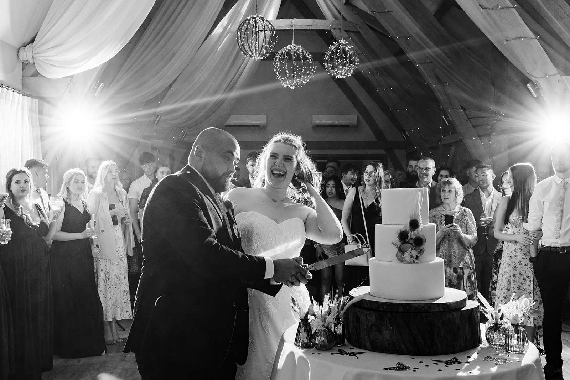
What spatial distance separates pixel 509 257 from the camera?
3.70m

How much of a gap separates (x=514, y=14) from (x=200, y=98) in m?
4.04

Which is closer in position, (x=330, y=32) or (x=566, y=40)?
(x=566, y=40)

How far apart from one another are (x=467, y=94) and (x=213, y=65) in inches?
119

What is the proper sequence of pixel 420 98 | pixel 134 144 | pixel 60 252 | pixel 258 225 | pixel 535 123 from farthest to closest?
1. pixel 420 98
2. pixel 134 144
3. pixel 535 123
4. pixel 60 252
5. pixel 258 225

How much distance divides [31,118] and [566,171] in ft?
13.7

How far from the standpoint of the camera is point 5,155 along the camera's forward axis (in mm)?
3793

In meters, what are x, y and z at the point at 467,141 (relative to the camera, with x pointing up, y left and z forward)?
(0.68, -2.55, 6.88)

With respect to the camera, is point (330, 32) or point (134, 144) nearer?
point (134, 144)

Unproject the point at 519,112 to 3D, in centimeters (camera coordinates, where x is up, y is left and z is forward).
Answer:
(83, -250, 525)

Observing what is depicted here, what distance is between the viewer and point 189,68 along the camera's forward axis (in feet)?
18.7

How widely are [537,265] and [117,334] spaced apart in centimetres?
348

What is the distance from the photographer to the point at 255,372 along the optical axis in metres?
2.06

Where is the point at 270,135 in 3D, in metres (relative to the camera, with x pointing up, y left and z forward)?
(1.38, 0.36, 12.40)

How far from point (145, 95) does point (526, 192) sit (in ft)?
11.4

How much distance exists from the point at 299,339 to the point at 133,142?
521 cm

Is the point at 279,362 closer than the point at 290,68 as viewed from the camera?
Yes

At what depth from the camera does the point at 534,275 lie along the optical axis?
348 centimetres

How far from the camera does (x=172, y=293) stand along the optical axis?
1689mm

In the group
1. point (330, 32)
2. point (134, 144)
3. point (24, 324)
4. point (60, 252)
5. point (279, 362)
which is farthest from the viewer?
point (330, 32)

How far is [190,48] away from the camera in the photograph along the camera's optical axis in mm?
4738

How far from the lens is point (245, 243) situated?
229 centimetres

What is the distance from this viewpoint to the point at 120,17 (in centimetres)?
345
